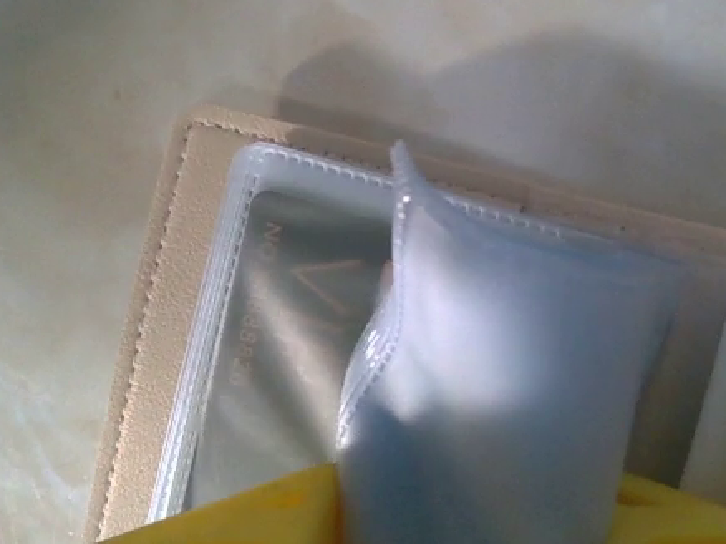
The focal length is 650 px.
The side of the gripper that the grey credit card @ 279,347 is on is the left.
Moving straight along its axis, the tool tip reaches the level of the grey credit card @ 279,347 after 24 millimetres.
